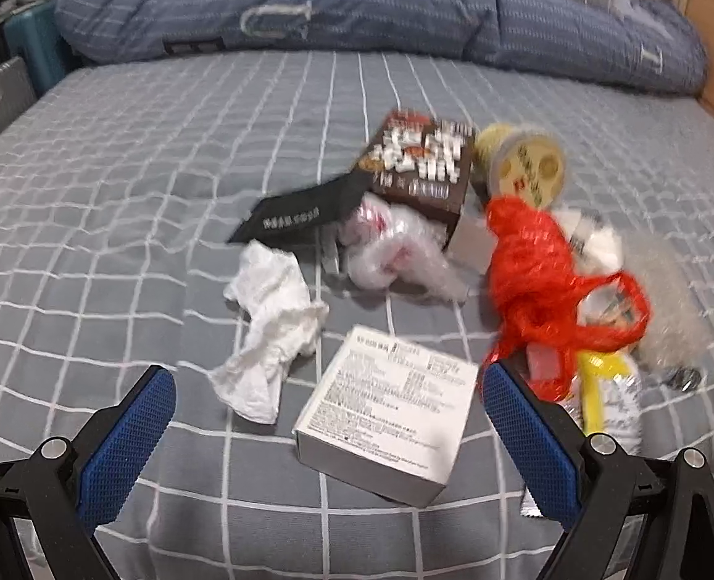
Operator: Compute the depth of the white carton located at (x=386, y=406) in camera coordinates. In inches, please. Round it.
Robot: Looks like 7 inches.
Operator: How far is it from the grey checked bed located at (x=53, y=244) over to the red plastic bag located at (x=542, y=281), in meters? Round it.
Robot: Best guess: 0.40 meters.
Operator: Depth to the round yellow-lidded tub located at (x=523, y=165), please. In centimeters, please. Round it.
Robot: It's about 29 centimeters away.
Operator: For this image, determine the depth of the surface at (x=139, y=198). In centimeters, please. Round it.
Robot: 32 centimeters from the camera.
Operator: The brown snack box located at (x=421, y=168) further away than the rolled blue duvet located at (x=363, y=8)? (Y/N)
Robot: N.
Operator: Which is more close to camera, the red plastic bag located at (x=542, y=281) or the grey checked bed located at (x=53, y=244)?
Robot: The red plastic bag sits closer.
